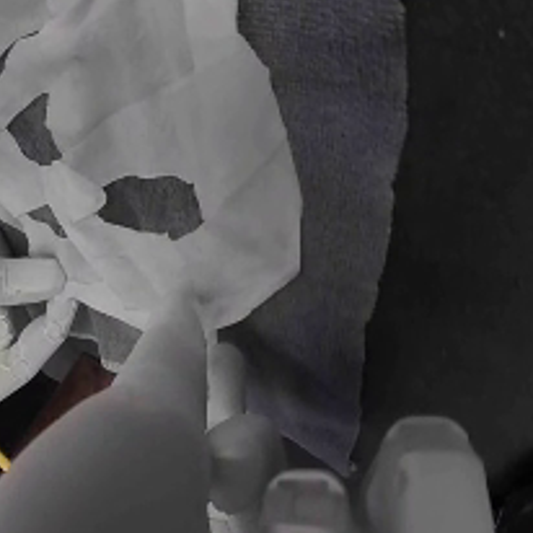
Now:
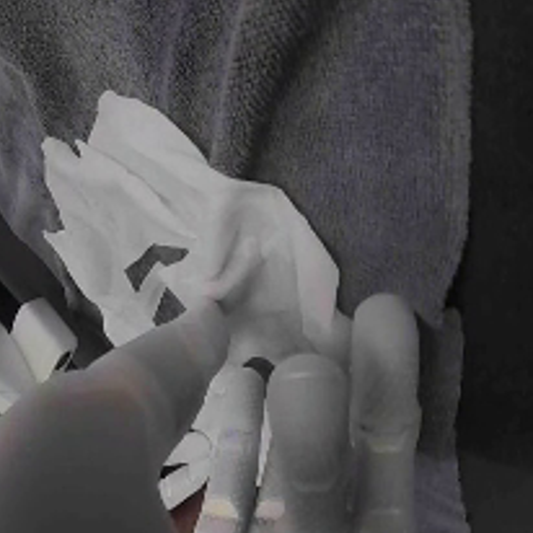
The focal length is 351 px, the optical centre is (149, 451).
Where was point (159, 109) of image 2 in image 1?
out of view
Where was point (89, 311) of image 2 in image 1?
out of view
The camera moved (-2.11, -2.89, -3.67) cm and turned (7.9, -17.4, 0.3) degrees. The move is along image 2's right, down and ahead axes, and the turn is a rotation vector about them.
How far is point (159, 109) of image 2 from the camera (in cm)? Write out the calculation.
Same point in image 1: out of view, so can't triangulate
Estimated depth ≈ 8.5 cm
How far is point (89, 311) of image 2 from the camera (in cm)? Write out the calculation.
Same point in image 1: out of view, so can't triangulate
Estimated depth ≈ 29.0 cm
